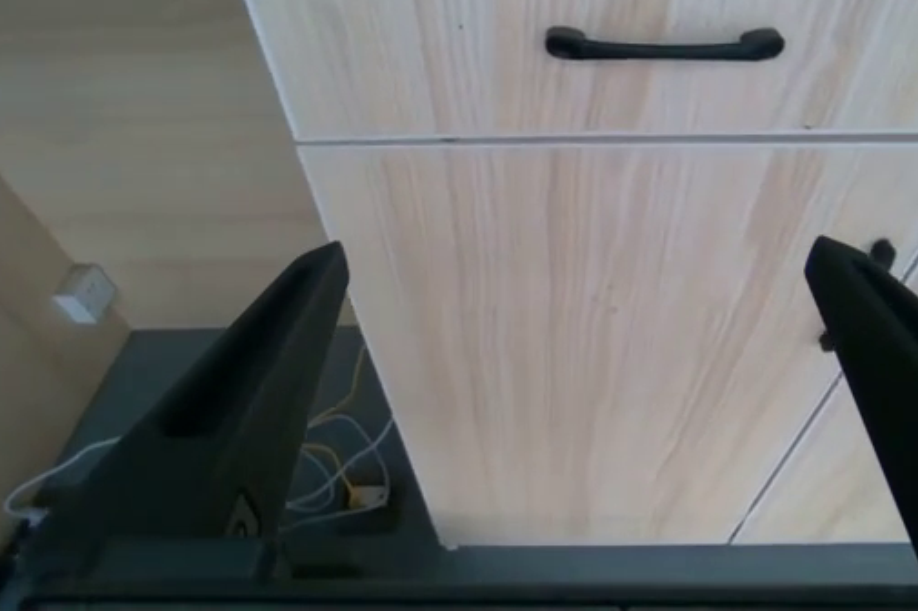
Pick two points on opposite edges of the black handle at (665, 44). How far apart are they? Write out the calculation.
Physical span: about 13.9 cm
Endpoints: (546, 44), (784, 44)
Apparent span = 784 - 546 = 238 px
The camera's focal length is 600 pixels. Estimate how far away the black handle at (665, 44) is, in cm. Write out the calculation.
Distance from the camera = focal length * physical span / apparent span = 600 * 13.9 / 238 = 35.0 cm
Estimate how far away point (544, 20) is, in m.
0.336
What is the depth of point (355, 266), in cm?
49.5
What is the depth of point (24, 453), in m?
1.056
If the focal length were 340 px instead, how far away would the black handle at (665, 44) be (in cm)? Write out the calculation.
Distance from the camera = focal length * physical span / apparent span = 340 * 13.9 / 238 = 19.9 cm
